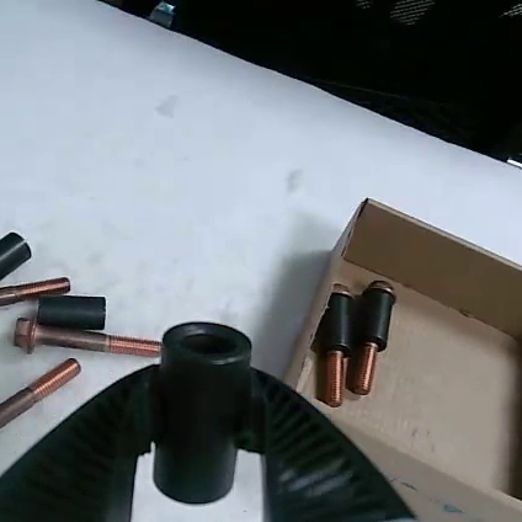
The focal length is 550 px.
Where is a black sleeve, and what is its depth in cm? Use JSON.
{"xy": [204, 363], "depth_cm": 11.6}
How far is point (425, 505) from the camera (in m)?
0.262
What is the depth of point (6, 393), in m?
0.266
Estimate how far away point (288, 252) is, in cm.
35.5
